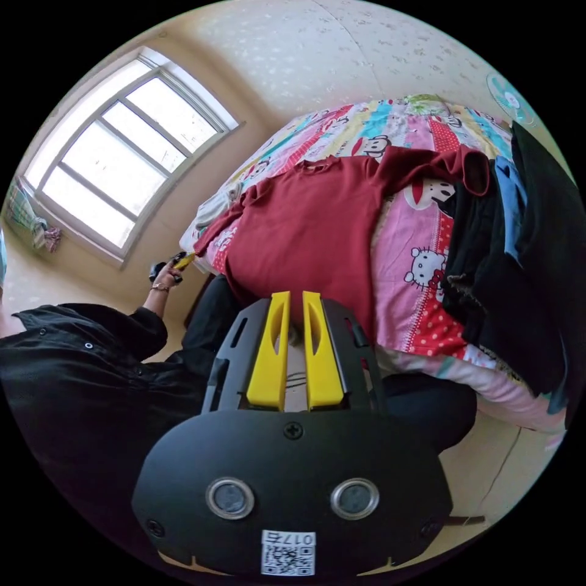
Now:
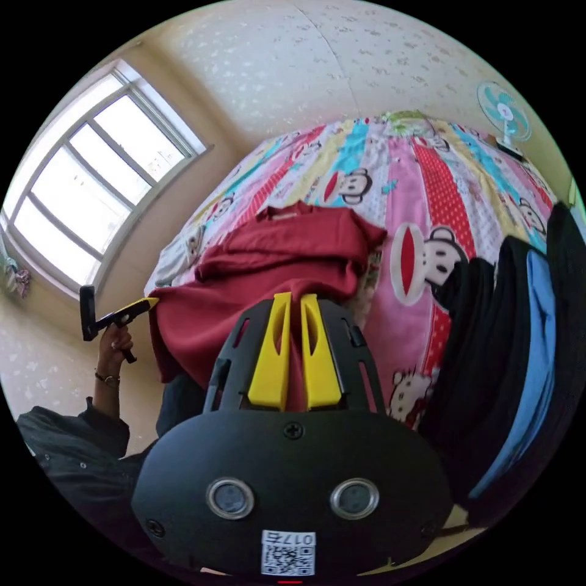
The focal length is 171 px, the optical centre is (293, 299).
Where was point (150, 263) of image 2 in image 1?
[184, 223]
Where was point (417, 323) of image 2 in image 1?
[426, 221]
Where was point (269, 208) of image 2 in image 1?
[305, 161]
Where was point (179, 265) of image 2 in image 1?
[219, 211]
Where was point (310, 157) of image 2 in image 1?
[338, 128]
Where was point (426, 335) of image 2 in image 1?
[435, 229]
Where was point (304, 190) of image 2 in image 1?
[335, 150]
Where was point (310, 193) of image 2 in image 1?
[339, 151]
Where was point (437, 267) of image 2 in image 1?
[441, 192]
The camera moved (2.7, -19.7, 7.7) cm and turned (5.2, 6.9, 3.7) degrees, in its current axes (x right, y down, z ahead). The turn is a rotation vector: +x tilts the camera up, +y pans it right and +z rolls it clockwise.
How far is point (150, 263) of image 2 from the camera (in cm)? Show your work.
Match in image 1: (184, 223)
Lens distortion: too large to triangulate
Estimated depth ≈ 117.8 cm
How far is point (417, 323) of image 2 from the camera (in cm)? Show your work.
Match in image 1: (426, 221)
Lens distortion: too large to triangulate
Estimated depth ≈ 24.8 cm
